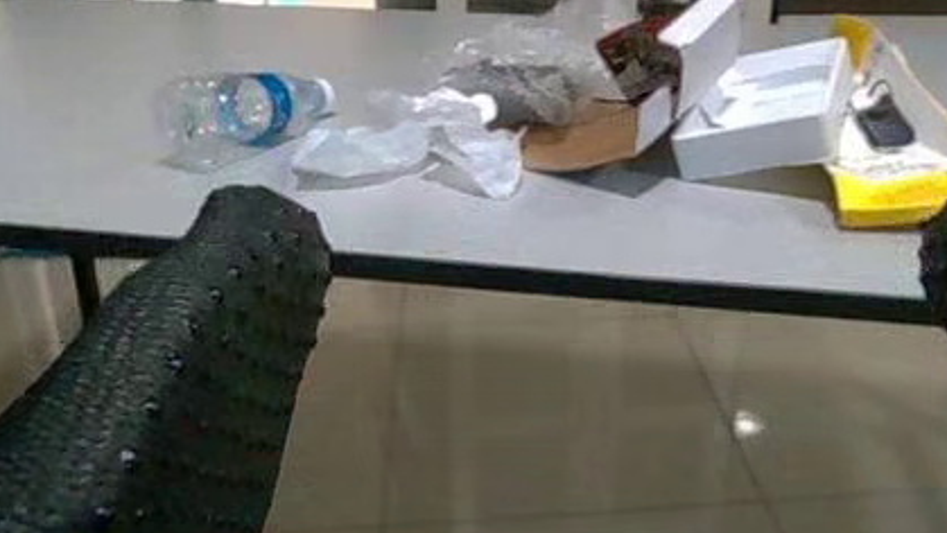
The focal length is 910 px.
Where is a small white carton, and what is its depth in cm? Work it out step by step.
Position in the image: (774, 111)
Endpoints: (676, 128), (849, 96)
Size in the image = sqrt((849 - 676)^2 + (128 - 96)^2) = 176 px
Actual size: about 10.9 cm
Distance = focal length * actual size / size in the image = 910 * 10.9 / 176 = 56.4 cm
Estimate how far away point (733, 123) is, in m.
0.516
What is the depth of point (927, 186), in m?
0.478
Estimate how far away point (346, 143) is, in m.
0.529
